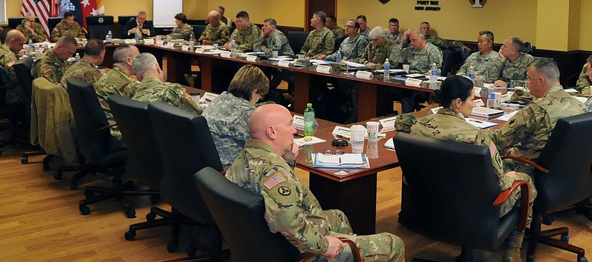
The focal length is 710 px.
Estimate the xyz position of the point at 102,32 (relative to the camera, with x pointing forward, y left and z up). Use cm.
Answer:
(1335, 362, 185)

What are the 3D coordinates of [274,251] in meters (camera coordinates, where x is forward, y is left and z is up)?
(2.61, 0.08, -0.44)

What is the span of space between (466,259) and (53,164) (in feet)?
13.4

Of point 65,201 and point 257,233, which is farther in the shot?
point 65,201

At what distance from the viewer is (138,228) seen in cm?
451

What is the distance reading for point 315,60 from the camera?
29.0 feet

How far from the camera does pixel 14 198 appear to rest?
5.36 m

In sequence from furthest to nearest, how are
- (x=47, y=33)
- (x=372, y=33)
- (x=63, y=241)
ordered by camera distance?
1. (x=47, y=33)
2. (x=372, y=33)
3. (x=63, y=241)

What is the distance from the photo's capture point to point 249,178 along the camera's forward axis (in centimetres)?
276

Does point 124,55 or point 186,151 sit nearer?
point 186,151

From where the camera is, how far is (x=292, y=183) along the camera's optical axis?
2676 mm

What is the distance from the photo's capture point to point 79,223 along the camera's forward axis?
485 cm

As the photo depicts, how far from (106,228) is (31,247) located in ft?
1.71

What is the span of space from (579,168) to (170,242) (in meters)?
2.42

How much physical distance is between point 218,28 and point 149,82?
23.7ft

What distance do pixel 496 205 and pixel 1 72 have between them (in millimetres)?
5212

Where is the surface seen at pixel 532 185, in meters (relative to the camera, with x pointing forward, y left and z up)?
(3.78, -1.28, -0.30)

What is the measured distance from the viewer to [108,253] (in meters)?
4.30

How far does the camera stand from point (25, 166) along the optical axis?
20.8 feet

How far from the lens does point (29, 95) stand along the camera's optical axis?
6308mm

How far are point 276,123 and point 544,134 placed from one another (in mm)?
1819

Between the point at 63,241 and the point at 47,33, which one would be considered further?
the point at 47,33

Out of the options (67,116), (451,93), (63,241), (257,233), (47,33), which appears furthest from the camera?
(47,33)
